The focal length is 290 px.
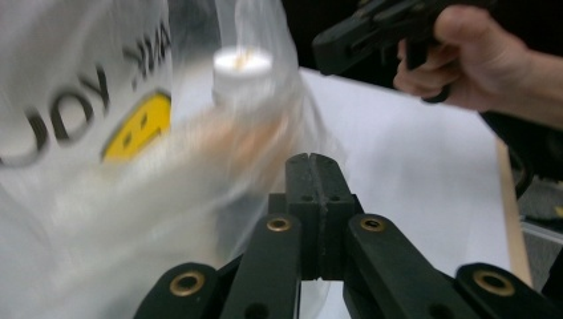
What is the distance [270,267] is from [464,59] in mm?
237

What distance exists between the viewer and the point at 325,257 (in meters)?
0.08

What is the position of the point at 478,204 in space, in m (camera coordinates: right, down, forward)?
(0.211, 0.047, 0.306)

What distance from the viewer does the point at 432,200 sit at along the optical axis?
30.4 centimetres

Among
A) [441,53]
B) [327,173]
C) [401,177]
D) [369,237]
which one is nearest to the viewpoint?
[369,237]

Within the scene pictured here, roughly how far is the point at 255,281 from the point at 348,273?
3.1 cm

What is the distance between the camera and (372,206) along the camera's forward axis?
29.0cm

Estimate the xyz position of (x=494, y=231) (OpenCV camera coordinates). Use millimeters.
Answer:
(208, 70, 279)

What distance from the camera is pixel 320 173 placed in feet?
0.32

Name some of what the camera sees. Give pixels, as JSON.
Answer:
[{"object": "white cap", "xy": [242, 63]}]

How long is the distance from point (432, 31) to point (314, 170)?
6.13 inches

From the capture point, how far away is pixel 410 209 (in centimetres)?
29.1

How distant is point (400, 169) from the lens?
0.34 meters

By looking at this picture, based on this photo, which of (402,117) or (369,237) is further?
(402,117)

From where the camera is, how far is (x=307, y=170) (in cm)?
10.2

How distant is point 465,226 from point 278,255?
289 millimetres

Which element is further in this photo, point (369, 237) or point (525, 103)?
point (525, 103)

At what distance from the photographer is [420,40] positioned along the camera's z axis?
200mm
